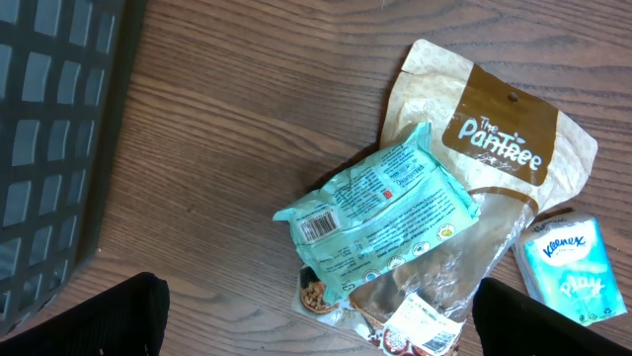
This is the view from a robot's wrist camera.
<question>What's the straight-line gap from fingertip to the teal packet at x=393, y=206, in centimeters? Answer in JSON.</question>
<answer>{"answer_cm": 13.0}</answer>
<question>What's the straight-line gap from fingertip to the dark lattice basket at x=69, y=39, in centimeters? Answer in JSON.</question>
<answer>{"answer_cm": 20.3}</answer>
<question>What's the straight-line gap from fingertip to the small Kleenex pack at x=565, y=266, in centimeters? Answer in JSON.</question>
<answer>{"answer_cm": 21.6}</answer>
